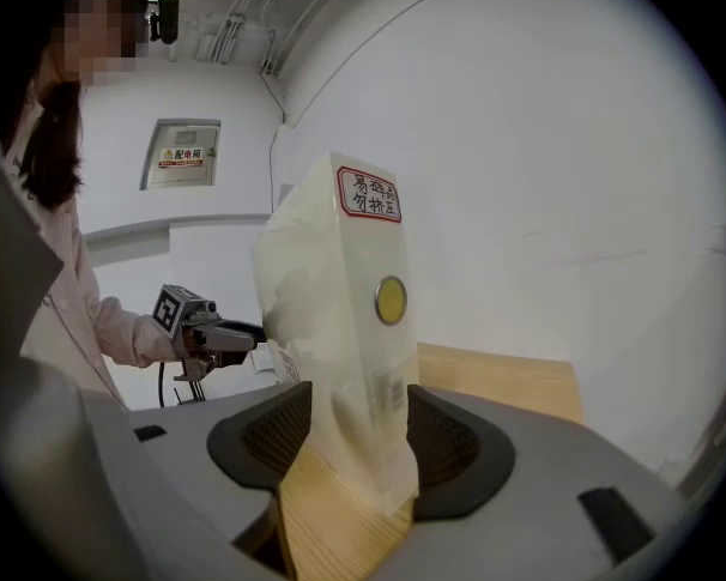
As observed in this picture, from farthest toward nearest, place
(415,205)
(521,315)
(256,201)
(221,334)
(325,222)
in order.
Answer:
(256,201), (415,205), (521,315), (221,334), (325,222)

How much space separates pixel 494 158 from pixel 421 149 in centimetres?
21.2

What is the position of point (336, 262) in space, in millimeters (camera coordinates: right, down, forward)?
(-16, -16, 103)

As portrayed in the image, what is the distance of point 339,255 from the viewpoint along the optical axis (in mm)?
101

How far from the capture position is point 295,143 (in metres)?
0.891

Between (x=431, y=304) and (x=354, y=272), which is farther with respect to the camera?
(x=431, y=304)

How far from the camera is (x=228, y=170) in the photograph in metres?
0.802

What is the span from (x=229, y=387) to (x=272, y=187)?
128.4 centimetres

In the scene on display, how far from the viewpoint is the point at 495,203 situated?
1.156 feet

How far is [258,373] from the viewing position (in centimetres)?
104.4

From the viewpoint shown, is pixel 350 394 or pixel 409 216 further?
pixel 409 216

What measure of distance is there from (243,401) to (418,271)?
21.24 inches

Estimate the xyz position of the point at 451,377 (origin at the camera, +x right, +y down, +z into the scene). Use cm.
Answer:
(22.6, 22.4, 41.1)

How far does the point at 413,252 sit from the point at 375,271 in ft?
1.577

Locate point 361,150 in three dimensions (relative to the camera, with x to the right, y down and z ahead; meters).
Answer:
(-0.006, -0.533, 0.588)

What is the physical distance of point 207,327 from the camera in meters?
0.217

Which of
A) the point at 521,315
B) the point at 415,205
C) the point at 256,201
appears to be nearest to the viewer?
the point at 521,315

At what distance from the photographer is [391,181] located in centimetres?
10.7

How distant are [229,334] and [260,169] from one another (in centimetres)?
115.9

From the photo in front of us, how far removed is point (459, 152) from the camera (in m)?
0.375

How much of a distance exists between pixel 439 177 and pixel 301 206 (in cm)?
49.1

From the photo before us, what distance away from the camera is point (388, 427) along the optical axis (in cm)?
10.4

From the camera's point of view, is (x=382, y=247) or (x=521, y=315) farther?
(x=521, y=315)
